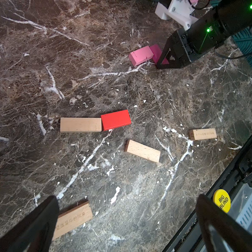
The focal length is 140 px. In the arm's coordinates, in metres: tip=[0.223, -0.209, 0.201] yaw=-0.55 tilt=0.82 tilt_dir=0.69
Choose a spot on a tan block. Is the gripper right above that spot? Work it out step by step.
Tan block: at (81, 125)
Spot straight below the gripper: (93, 180)
Error right in the picture ~ -0.030 m
Error up in the picture ~ 0.093 m
Picture right, in the arm's axes = (cos(yaw), sin(yaw)) = (cos(-0.55), sin(-0.55)) = (0.853, -0.523)
Picture up, in the arm's axes = (-sin(yaw), cos(yaw)) = (0.523, 0.853)
Move = error right * picture right + error up * picture up = -0.030 * (0.853, -0.523) + 0.093 * (0.523, 0.853) = (0.023, 0.095) m
Goal = tip + move = (0.223, -0.209) + (0.023, 0.095) = (0.246, -0.114) m
Length of the move = sqrt(0.023**2 + 0.095**2) = 0.098 m
Lined up (within 0.02 m)? 0.098 >= 0.02, so no
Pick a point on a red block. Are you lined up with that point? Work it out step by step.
Red block: at (115, 120)
Spot straight below the gripper: (93, 180)
Error right in the picture ~ 0.038 m
Error up in the picture ~ 0.109 m
Picture right, in the arm's axes = (cos(yaw), sin(yaw)) = (cos(-0.55), sin(-0.55)) = (0.853, -0.523)
Picture up, in the arm's axes = (-sin(yaw), cos(yaw)) = (0.523, 0.853)
Move = error right * picture right + error up * picture up = 0.038 * (0.853, -0.523) + 0.109 * (0.523, 0.853) = (0.089, 0.073) m
Goal = tip + move = (0.223, -0.209) + (0.089, 0.073) = (0.312, -0.136) m
Length of the move = sqrt(0.089**2 + 0.073**2) = 0.115 m
Lined up (within 0.02 m)? 0.115 >= 0.02, so no
